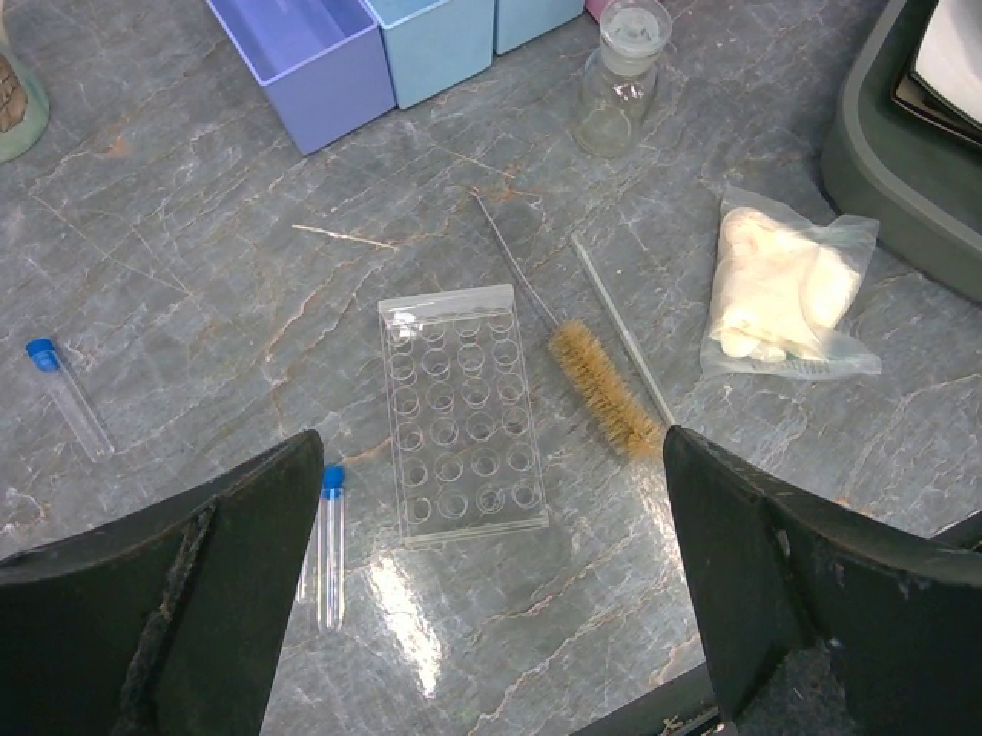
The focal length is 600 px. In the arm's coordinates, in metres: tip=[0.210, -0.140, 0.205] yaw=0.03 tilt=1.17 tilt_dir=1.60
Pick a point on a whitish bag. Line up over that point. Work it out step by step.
Whitish bag: at (789, 275)
Where the gripper would land: (494, 502)
Gap right in the picture ≈ 0.172 m
Gap up in the picture ≈ 0.128 m
Picture right, in the arm's axes = (cos(yaw), sin(yaw)) = (cos(0.03), sin(0.03)) = (1.000, 0.030)
Picture up, in the arm's axes = (-sin(yaw), cos(yaw)) = (-0.030, 1.000)
Move = gap right · picture right + gap up · picture up = 0.172 · (1.000, 0.030) + 0.128 · (-0.030, 1.000) = (0.168, 0.133) m
New position = tip + move = (0.210, -0.140) + (0.168, 0.133) = (0.378, -0.007) m
Distance to move = √(0.168² + 0.133²) = 0.214 m
Lined up before the move (within 0.02 m)? 0.214 ≥ 0.02, so no
